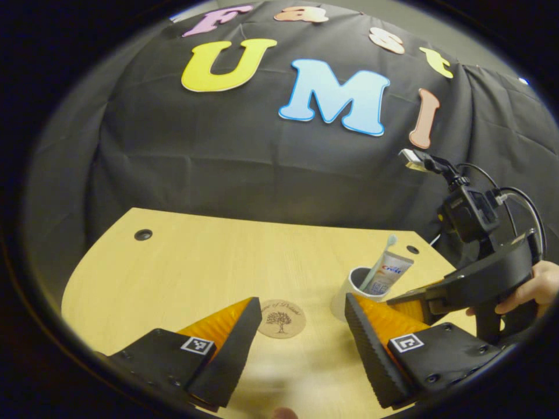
Q: distance between the coaster at (281,318) and point (304,110)? Use a full sentence.
The estimated distance from point (304,110) to the coaster at (281,318) is 28.1 inches.
How far is point (354,297) from me, looking through this camera? Use a full sentence.
The estimated depth of point (354,297) from the camera is 4.9 inches.
By how much does the camera's distance to point (422,197) exceed its distance to point (172,247)? Use a full sentence.
The front-to-back separation from point (172,247) back to point (422,197) is 12.2 inches.
Which lies at a shorter distance from the camera: point (254,208) or point (299,334)? Use a full sentence.
Of the two, point (254,208) and point (299,334), the one nearest the camera is point (299,334).
